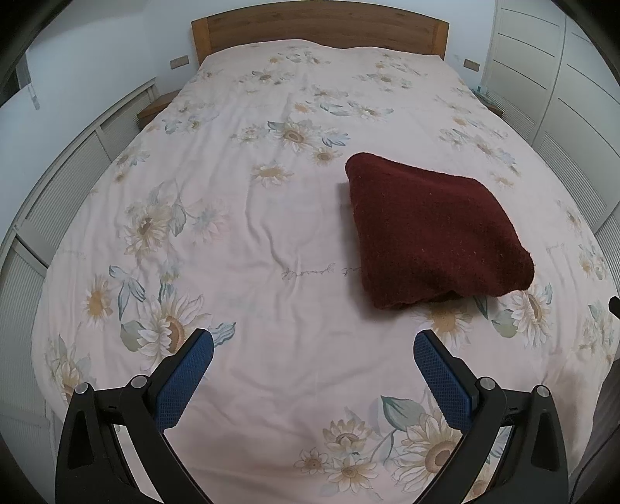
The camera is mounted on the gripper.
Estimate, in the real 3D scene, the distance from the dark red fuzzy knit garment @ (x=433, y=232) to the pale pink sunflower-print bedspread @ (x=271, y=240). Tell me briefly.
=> Around 22.1 cm, point to point.
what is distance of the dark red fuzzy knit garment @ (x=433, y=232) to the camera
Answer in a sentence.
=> I'd say 26.0 cm.
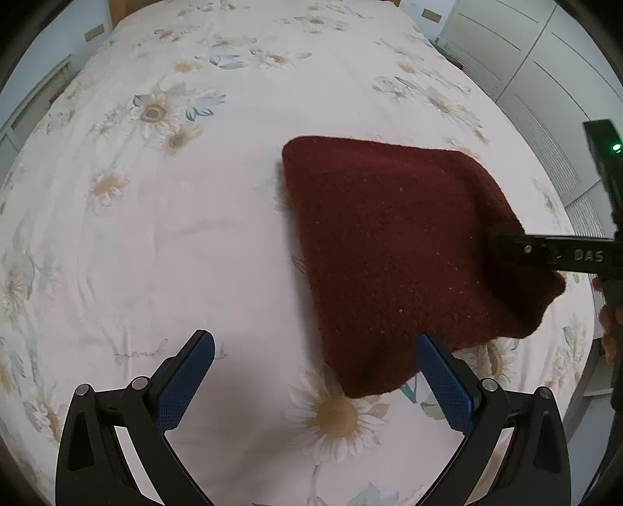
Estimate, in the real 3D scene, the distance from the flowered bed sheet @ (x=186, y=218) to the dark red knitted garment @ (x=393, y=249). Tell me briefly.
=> Around 19.2 cm, point to point.
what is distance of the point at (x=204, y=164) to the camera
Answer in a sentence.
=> I'd say 23.6 cm.
